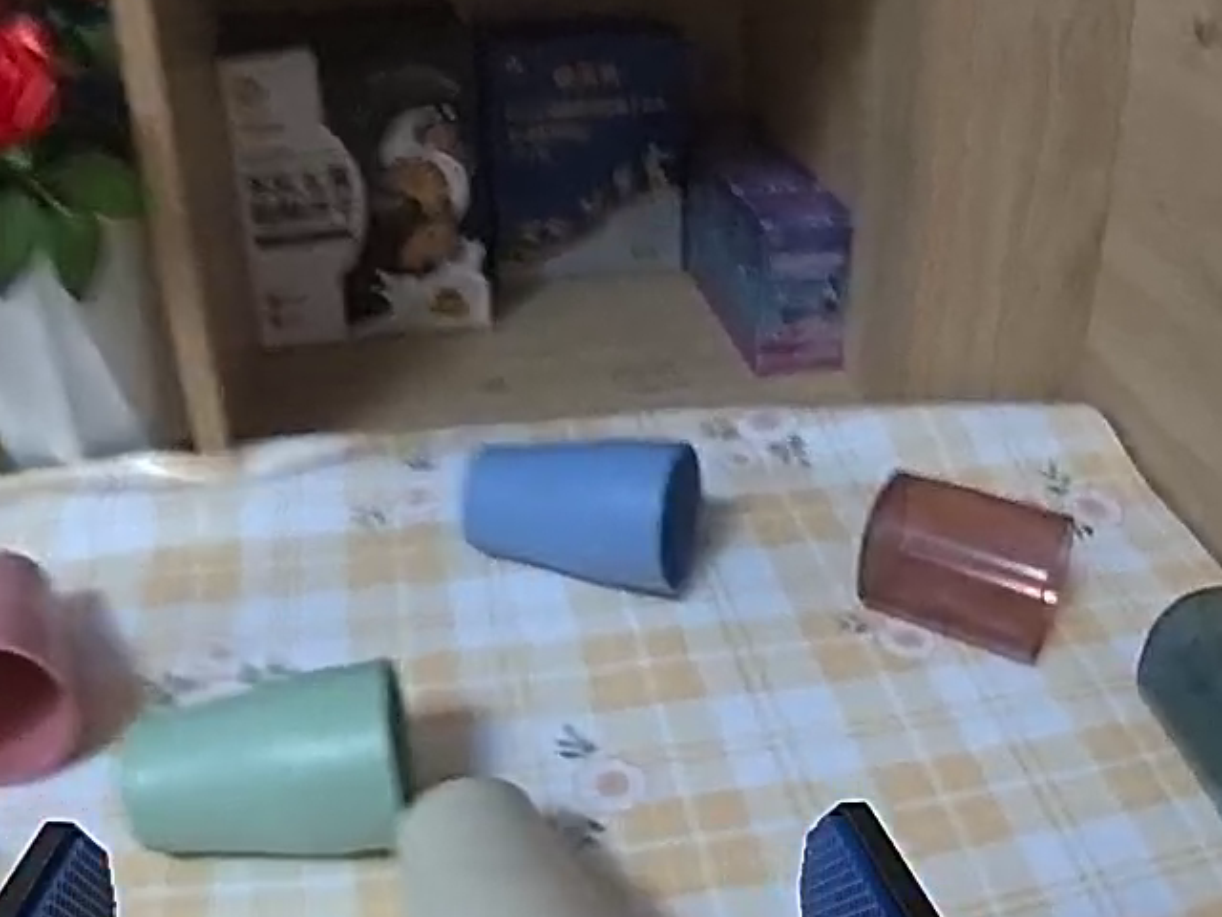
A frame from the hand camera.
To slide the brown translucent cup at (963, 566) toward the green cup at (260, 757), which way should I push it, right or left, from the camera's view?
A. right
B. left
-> B
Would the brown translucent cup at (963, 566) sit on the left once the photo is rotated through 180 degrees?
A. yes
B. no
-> A
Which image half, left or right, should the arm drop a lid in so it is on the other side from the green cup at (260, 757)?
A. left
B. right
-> B
